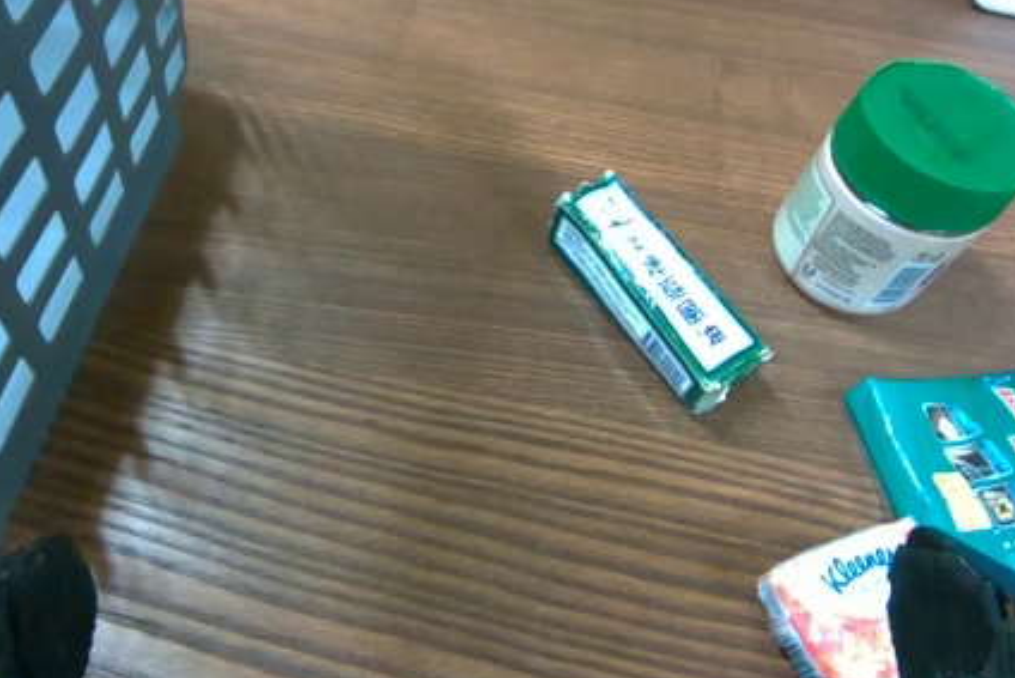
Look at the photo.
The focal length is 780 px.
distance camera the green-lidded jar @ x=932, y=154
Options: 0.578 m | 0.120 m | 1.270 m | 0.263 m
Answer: 0.263 m
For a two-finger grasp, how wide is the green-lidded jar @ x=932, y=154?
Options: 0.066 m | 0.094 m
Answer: 0.066 m
